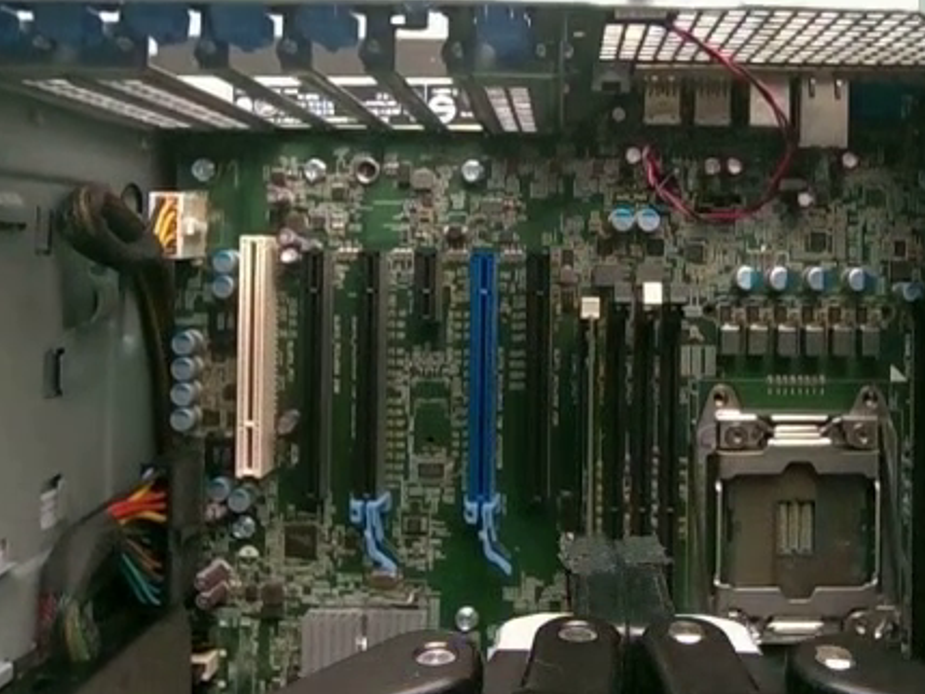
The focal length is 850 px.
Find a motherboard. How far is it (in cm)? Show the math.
Position in the image: (484, 382)
Opposite edges: (175, 427), (913, 346)
Apparent span = √((913 - 175)² + (427 - 346)²) = 742 px
Real span ≈ 27.4 cm
Depth = focal length · real span / apparent span = 850 · 27.4 / 742 = 31.4 cm
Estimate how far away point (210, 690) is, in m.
0.309
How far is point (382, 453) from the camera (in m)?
0.312
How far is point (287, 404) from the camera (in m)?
0.316
